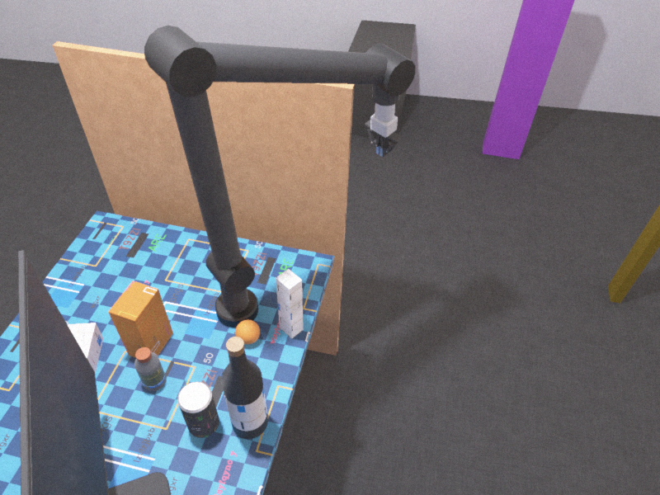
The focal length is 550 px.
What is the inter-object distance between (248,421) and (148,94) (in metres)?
0.811

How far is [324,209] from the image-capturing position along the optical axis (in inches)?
58.00

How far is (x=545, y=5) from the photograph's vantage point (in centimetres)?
224.2

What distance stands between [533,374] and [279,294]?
1.182 meters

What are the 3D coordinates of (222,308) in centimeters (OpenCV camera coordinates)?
(-25.8, 14.6, 130.9)

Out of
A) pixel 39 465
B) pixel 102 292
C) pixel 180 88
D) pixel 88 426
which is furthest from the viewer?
pixel 102 292

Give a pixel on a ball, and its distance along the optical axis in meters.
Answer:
(247, 332), 1.244 meters

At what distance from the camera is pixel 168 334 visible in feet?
4.191

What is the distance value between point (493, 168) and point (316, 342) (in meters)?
1.389

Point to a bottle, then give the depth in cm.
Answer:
(243, 392), 98.9 cm

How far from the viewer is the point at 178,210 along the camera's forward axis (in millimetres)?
1614

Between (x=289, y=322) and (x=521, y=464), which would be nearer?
(x=289, y=322)

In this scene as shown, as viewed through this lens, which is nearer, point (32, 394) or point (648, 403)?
point (32, 394)

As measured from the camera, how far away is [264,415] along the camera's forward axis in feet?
3.613

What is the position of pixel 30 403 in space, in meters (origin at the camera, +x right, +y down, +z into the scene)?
(-0.360, 0.188, 0.654)

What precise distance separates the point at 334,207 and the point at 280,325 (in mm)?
356

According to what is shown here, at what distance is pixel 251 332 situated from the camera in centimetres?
124.6

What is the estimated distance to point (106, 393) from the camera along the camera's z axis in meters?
1.189

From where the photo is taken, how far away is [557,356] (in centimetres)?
201.3

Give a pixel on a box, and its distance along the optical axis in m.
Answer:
(289, 303), 1.191 m
